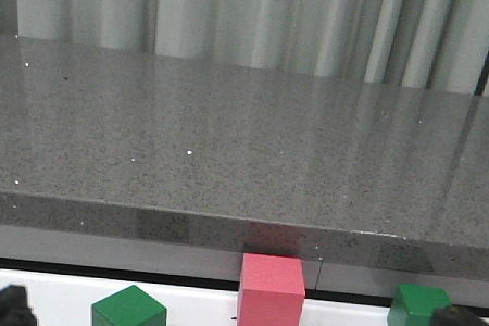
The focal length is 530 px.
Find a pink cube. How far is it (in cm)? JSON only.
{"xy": [271, 290], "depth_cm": 49.7}
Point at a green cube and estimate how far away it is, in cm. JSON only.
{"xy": [128, 320], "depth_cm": 45.7}
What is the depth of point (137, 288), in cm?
49.3
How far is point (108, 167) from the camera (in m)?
0.604
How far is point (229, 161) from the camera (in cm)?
66.1
